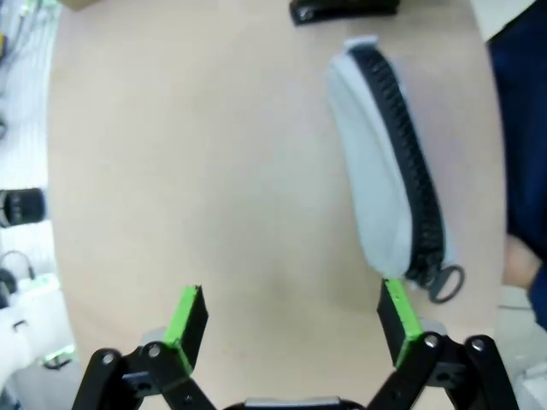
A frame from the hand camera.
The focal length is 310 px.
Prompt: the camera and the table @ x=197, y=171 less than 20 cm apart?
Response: no

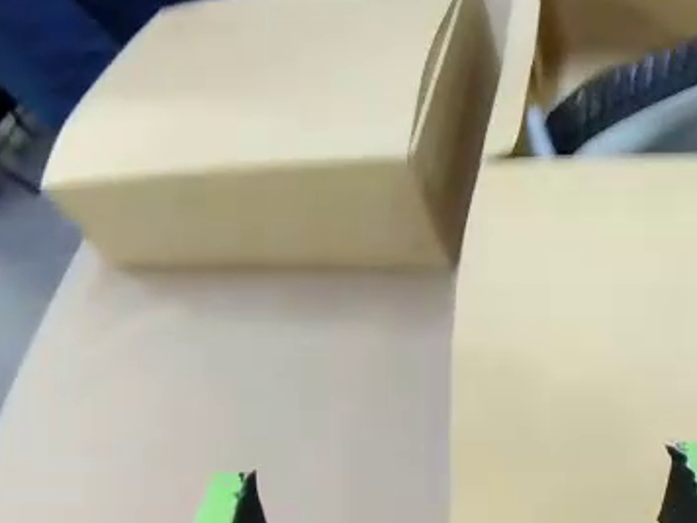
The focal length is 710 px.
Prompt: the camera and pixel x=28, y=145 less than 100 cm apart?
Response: no

